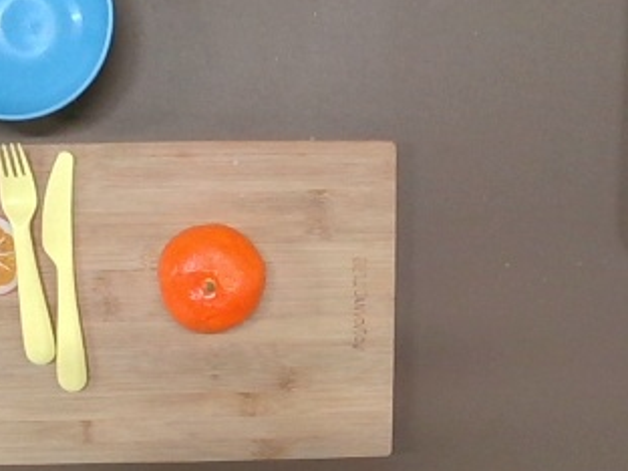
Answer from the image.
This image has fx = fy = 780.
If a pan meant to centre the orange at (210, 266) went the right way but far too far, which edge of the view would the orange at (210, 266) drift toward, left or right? Right
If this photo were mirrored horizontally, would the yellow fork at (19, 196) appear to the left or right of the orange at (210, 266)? Right
